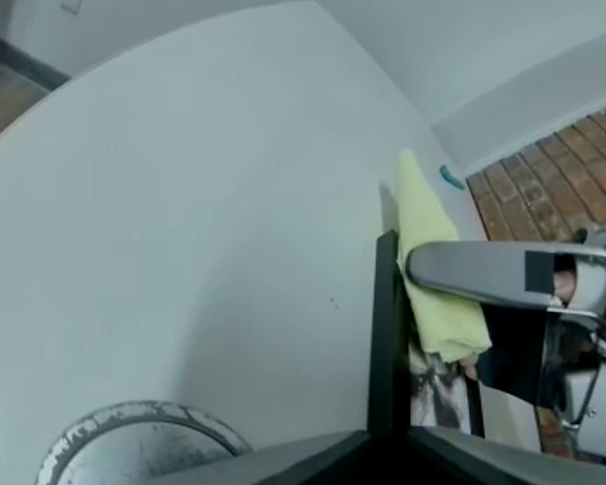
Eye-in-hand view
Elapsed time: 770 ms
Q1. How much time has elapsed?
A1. 770 ms

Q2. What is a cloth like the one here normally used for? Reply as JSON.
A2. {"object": "cloth", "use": "wiping and cleaning surfaces"}

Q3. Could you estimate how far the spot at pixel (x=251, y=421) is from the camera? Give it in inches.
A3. 2.8

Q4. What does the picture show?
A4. A wrist or gripper camera looks over a white surface where a second gripper is at a folded yellow cloth beside a dark-edged object, with a brick-patterned area to the right.

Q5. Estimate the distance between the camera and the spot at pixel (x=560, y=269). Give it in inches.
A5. 3.3

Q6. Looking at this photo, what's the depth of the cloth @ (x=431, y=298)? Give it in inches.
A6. 4.8

